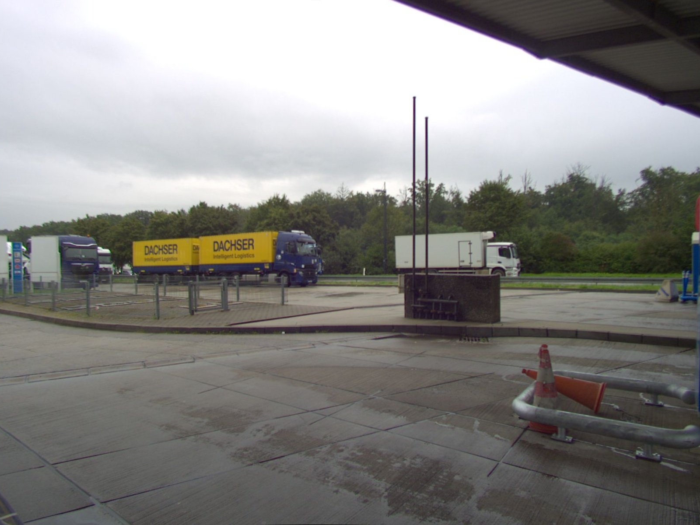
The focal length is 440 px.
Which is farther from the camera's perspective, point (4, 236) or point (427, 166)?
point (4, 236)

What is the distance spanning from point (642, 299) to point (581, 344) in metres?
12.4

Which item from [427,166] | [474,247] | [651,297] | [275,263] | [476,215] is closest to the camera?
[427,166]

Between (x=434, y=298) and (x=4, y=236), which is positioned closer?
(x=434, y=298)

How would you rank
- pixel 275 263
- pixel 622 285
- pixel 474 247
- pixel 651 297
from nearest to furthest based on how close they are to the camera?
pixel 651 297
pixel 622 285
pixel 275 263
pixel 474 247

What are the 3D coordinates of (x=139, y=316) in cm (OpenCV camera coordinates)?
(-565, 142, 1137)

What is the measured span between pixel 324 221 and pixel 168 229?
943 inches

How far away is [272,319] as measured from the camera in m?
10.7

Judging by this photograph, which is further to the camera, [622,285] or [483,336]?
[622,285]

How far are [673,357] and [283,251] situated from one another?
25738mm

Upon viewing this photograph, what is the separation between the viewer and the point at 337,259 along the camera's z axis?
5085 centimetres

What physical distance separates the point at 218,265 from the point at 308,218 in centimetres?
1942

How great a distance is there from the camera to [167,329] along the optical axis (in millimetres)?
9709

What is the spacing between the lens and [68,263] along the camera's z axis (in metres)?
27.7

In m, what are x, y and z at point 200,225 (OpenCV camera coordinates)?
(-20.80, -5.06, 59.12)

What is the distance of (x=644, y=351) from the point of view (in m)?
7.62

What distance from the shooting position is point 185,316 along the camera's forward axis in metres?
11.4

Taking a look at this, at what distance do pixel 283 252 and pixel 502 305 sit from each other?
877 inches

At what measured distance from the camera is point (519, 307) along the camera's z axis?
51.1ft

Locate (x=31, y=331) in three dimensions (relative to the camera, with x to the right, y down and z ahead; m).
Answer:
(-7.84, 1.66, 10.22)

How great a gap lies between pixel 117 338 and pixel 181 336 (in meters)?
1.32

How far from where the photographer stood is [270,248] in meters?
31.3

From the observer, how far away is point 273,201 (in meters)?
57.9
